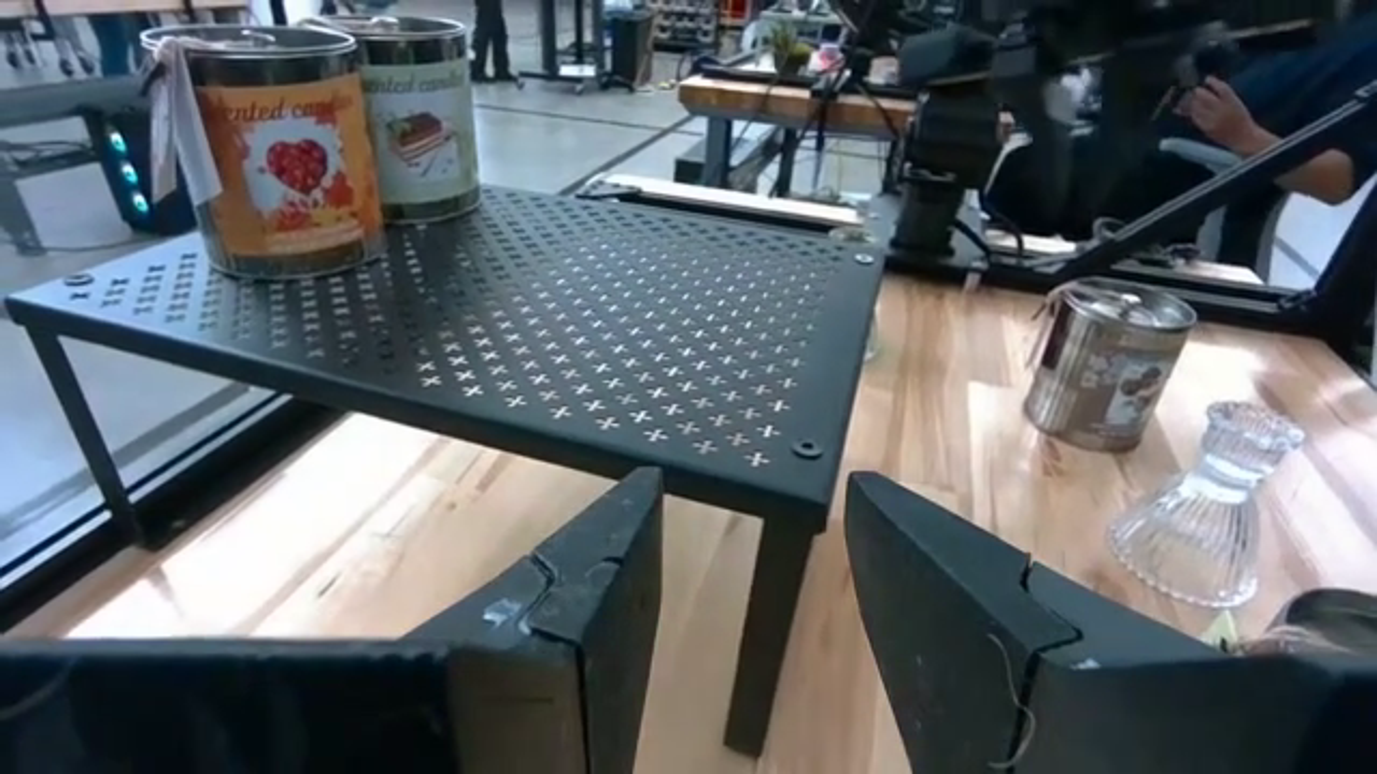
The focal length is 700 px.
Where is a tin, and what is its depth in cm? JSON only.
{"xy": [1115, 332], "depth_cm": 44.1}
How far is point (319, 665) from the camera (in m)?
0.035
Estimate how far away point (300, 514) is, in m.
0.376
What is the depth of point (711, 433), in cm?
21.6
